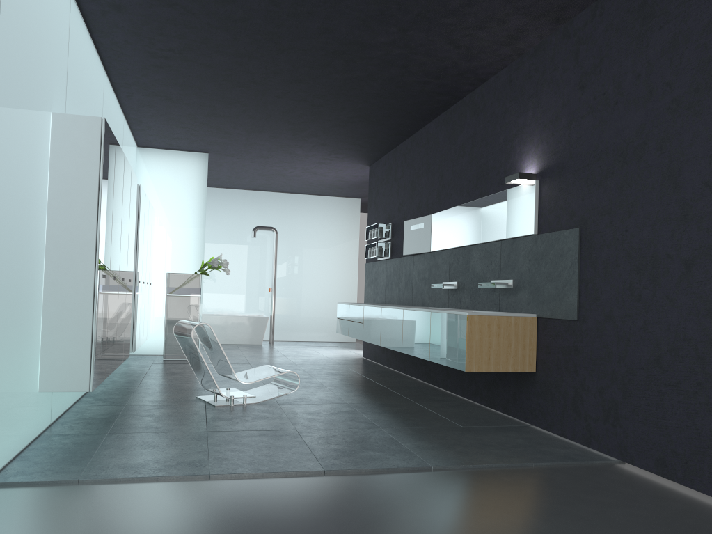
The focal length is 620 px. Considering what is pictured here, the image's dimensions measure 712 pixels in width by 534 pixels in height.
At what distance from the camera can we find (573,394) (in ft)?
17.5

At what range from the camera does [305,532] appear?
313 cm

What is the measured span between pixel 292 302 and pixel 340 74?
29.9 ft

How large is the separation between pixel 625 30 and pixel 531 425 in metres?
3.60

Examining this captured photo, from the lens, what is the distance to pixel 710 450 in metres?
3.90

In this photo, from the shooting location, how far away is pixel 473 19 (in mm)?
5742

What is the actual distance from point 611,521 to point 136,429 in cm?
376

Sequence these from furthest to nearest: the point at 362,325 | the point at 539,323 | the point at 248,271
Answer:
the point at 248,271
the point at 362,325
the point at 539,323

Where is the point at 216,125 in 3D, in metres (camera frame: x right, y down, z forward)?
(-2.19, -2.21, 9.69)

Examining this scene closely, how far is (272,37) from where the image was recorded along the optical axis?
20.7 ft

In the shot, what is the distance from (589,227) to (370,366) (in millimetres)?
5992

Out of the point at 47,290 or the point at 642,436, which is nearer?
the point at 642,436

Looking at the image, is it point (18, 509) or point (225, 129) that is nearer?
point (18, 509)

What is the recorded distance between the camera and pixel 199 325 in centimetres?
663

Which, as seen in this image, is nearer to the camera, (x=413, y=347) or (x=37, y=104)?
(x=37, y=104)

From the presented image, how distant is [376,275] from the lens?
11383mm

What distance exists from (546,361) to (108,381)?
17.6 feet

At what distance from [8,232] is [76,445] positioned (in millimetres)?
1706

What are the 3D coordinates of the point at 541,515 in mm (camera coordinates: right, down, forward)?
(1063, 1421, 3498)

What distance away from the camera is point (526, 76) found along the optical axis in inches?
253

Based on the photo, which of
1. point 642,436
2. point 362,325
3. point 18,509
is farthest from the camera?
point 362,325

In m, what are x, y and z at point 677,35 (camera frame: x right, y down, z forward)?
(2.26, -1.63, 4.38)

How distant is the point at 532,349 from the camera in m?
5.94
